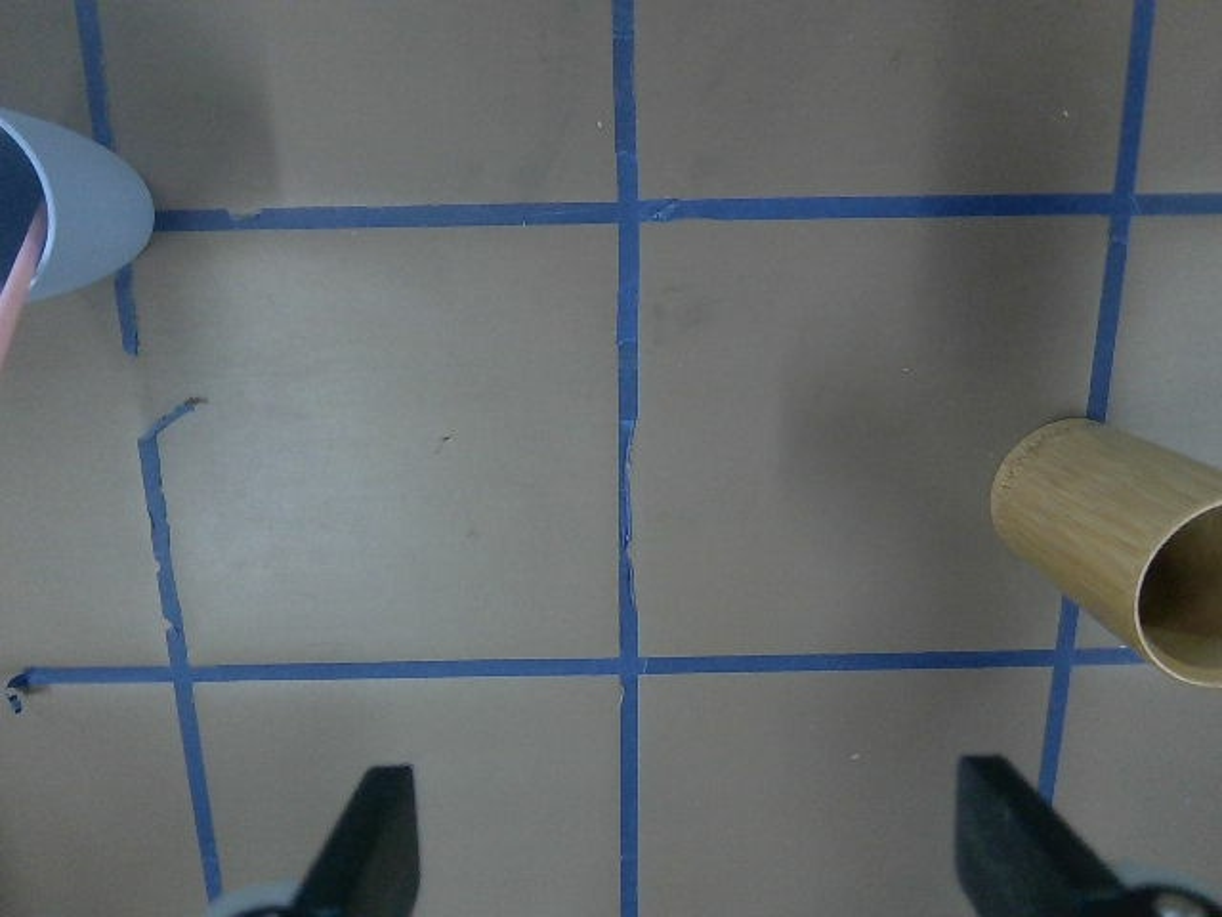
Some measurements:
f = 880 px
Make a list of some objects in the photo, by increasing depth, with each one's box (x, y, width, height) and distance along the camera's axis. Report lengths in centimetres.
1. pink stick: [0, 204, 48, 163]; 32.5 cm
2. bamboo cup: [991, 418, 231, 270]; 34.8 cm
3. light blue cup: [0, 109, 153, 191]; 35.8 cm

